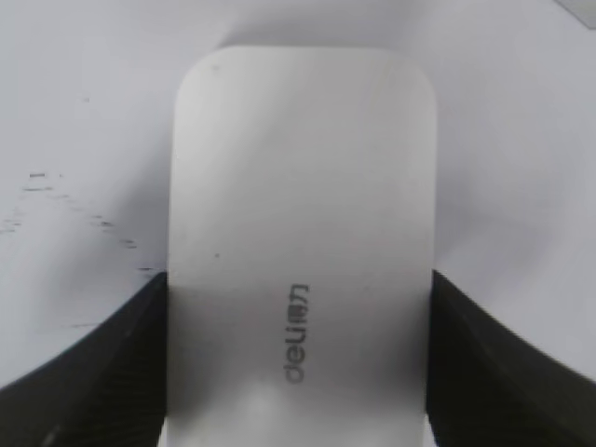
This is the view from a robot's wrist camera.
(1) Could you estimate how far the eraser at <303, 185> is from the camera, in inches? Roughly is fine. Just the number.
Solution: 4
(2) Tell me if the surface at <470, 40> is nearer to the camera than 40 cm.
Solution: yes
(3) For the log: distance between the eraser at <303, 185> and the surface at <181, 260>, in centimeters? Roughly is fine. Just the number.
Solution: 3
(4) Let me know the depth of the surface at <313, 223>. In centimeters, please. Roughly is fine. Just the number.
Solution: 10
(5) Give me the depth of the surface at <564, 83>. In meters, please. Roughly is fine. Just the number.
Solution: 0.16
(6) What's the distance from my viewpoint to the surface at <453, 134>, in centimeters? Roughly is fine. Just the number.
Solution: 16
